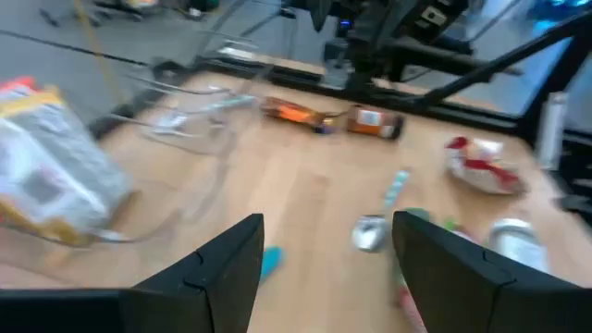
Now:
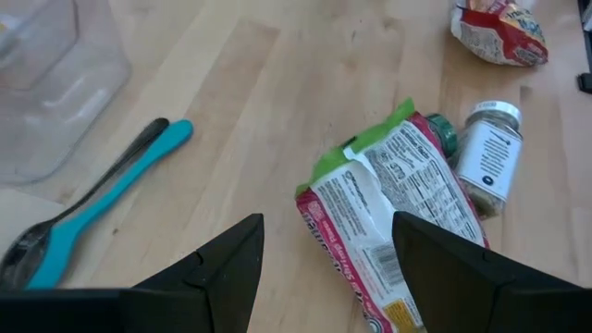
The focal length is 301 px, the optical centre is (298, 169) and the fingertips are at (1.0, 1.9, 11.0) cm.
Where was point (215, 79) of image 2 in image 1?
[289, 214]
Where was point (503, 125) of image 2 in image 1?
[522, 235]
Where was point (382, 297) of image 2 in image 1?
out of view
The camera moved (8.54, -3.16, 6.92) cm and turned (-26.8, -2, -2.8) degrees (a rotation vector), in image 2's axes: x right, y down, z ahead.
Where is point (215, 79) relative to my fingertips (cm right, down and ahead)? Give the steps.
Match in image 1: (289, 214)
Lens distortion: small
With the camera's turn undone = (289, 214) rotated by (26.8, 2, 2.8) degrees = (301, 69)
Disparity in x = 301 - 215 = 86 px
Pixels from centre = 301 - 298 = 3 px
Depth = (focal length · move right - pixels from centre · move ahead) / disparity = (301 · 8.54 - 3 · 6.92) / 86 = (2570.54 - 20.76) / 86 = 2549.78 / 86 = 29.6 cm
Right of the camera ≈ -8.3 cm
Down from the camera ≈ -9.0 cm
From the fingertips = (right, down, depth) - fingertips = (-8.3, -9.0, 29.6) - (1.0, 1.9, 11.0) = (-9.3, -10.9, 18.6) cm
Between the fingers? no
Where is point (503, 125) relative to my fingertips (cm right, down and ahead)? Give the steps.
Match in image 1: (522, 235)
Lens distortion: small
With the camera's turn undone = (522, 235) rotated by (26.8, 2, 2.8) degrees = (539, 103)
Disparity in x = 539 - 503 = 36 px
Pixels from centre = 539 - 298 = 241 px
Depth = (focal length · move right - pixels from centre · move ahead) / disparity = (301 · 8.54 - 241 · 6.92) / 36 = (2570.54 - 1667.72) / 36 = 902.82 / 36 = 25.1 cm
Right of the camera ≈ 17.4 cm
Down from the camera ≈ -3.7 cm
From the fingertips = (right, down, depth) - fingertips = (17.4, -3.7, 25.1) - (1.0, 1.9, 11.0) = (16.4, -5.6, 14.1) cm
Between the fingers? no
